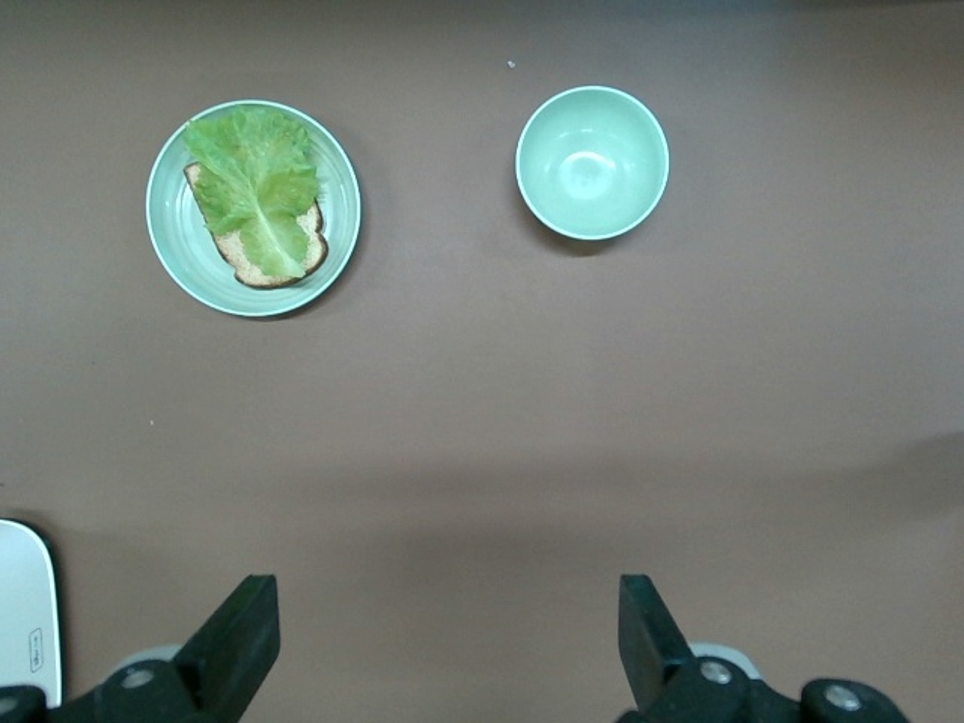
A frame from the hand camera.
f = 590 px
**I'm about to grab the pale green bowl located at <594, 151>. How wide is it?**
Somewhere near 13.4 cm.

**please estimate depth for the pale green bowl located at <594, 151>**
55.1 cm or so.

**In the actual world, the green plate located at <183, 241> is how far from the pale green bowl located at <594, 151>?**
Approximately 39.9 cm.

